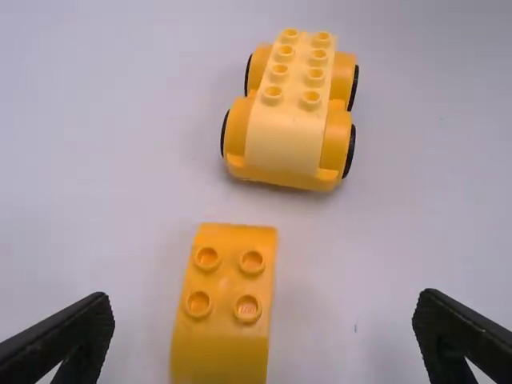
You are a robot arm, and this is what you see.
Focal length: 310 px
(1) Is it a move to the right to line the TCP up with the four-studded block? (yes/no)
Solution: no
